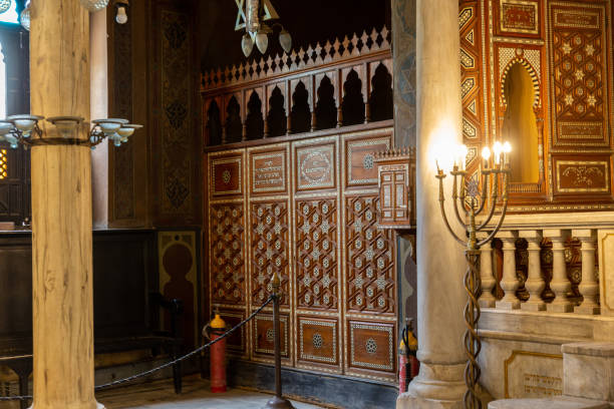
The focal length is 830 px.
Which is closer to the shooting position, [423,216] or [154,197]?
[423,216]

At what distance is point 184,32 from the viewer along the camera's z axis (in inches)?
389

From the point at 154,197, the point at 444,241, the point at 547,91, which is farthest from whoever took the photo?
the point at 154,197

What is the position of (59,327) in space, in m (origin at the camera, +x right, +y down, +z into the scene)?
(-1.32, 0.66, 4.45)

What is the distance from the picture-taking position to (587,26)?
25.3ft

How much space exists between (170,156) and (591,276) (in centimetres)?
537

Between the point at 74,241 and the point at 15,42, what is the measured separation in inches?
216

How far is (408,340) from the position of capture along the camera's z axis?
703cm

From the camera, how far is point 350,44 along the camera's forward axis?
10.1 metres

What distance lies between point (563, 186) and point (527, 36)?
4.54ft

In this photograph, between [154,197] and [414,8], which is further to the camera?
[154,197]

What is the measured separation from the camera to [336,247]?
8.39 metres

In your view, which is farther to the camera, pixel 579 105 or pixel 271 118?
pixel 271 118

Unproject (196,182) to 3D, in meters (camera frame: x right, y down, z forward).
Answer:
(-1.31, -0.25, 9.84)

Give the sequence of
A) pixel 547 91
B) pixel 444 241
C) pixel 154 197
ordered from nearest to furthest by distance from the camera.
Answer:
pixel 444 241 < pixel 547 91 < pixel 154 197

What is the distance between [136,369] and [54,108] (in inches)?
204

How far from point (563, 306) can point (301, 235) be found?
3413mm

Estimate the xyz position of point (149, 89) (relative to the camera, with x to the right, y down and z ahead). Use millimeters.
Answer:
(-1791, -1310, 9516)

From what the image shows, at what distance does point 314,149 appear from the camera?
8617 mm

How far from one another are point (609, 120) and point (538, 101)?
79cm

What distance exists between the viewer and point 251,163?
30.5ft

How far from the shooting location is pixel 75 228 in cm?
453

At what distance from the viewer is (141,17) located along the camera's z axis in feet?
31.1
